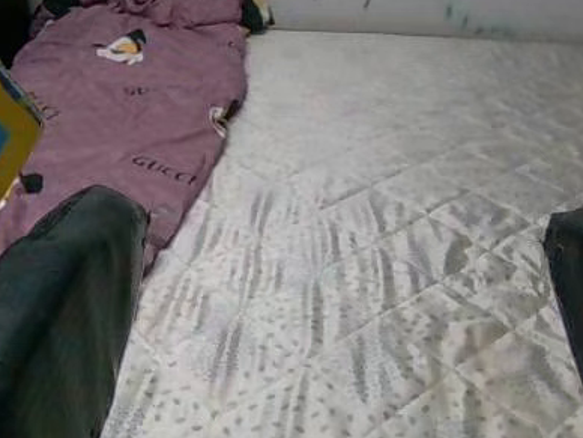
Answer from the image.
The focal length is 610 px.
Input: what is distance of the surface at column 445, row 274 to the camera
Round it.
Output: Around 69 cm
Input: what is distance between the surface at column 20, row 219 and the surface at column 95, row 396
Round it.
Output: Around 72 cm
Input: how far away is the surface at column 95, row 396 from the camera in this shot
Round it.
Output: Around 8 cm
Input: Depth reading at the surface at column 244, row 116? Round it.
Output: Around 102 cm
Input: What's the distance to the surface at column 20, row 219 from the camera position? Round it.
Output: Around 74 cm
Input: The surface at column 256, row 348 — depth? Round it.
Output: Around 60 cm
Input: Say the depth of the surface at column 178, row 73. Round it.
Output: Around 108 cm
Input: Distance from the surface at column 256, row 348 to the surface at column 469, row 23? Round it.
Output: Around 105 cm
